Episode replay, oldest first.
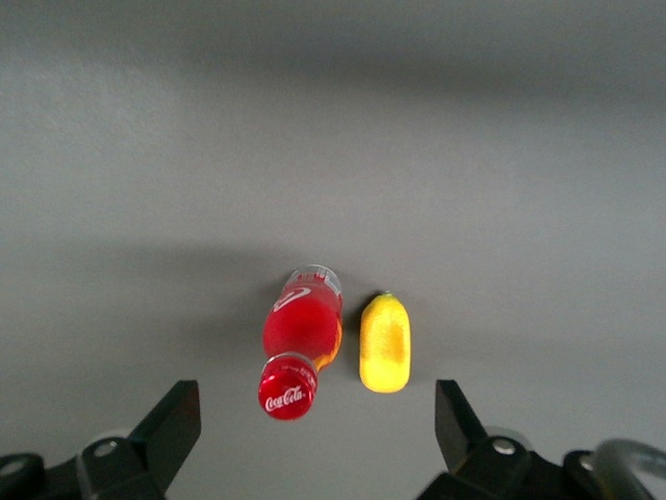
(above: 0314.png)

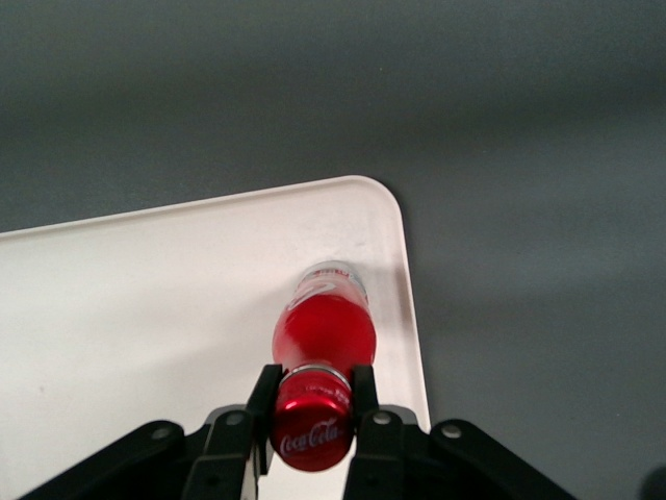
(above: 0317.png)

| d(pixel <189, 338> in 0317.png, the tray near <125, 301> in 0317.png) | 58 mm |
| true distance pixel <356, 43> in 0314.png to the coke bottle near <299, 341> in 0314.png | 248 mm |
